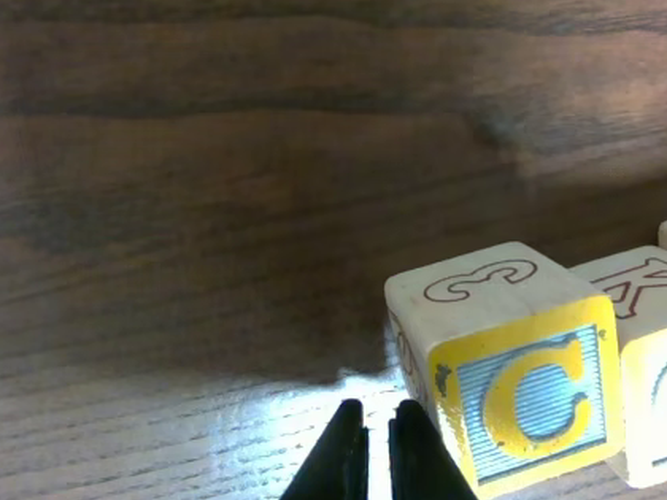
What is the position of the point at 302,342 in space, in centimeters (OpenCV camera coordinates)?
(-0.6, 1.8, 10.2)

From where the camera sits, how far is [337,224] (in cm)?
9.6

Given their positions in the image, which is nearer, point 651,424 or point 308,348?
point 651,424

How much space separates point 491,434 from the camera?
3.08 inches

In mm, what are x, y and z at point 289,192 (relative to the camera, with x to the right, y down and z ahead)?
(-8, -10, 94)

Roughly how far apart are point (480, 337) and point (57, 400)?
0.257 feet

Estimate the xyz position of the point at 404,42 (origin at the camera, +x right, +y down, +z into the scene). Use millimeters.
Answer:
(12, -36, 89)

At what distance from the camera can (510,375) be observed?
0.076 m

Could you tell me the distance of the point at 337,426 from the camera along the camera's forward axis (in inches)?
3.19

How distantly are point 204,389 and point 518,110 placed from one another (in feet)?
0.263

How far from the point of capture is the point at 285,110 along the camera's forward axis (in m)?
0.090

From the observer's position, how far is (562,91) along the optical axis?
9.4cm

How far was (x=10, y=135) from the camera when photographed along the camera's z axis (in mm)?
86

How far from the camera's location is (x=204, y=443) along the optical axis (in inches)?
4.15

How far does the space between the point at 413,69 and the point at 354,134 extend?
0.051 ft

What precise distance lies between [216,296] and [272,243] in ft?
0.047

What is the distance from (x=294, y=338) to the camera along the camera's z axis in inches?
4.00

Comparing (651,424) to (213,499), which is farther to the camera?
(213,499)

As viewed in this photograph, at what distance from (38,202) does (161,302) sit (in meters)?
0.026

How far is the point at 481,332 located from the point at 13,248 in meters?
0.078
